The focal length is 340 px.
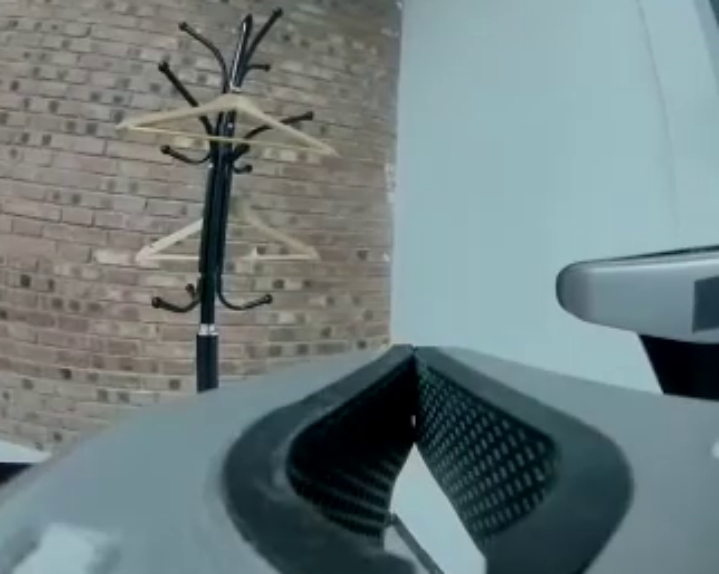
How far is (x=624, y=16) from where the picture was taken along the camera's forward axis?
363mm

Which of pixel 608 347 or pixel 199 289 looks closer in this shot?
pixel 608 347

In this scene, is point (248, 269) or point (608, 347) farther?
point (248, 269)

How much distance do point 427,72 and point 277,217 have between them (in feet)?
2.456

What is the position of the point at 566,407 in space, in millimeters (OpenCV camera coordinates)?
(43, 29, 67)

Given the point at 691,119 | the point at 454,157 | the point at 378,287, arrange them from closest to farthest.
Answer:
the point at 691,119 < the point at 454,157 < the point at 378,287

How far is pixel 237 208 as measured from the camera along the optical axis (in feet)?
2.529

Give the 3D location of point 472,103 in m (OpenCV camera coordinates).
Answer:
(0.313, -0.502, 0.808)

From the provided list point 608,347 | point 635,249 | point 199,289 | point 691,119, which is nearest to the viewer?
point 691,119

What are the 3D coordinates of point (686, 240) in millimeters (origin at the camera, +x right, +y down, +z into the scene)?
(479, -36, 368)

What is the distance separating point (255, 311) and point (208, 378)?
0.441 m

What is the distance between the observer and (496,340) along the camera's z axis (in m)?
0.797

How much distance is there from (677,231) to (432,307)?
0.738m

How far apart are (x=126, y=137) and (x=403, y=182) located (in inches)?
38.88

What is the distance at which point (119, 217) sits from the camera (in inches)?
38.65

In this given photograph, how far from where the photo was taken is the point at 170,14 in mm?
889

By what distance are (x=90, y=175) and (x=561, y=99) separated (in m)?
1.357

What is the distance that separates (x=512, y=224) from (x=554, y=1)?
1.769 ft

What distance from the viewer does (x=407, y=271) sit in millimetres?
1209

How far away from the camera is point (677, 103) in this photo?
330 mm

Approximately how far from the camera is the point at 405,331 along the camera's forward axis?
1.227 metres

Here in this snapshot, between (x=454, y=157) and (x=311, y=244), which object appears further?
(x=311, y=244)

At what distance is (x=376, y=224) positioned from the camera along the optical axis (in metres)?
1.280
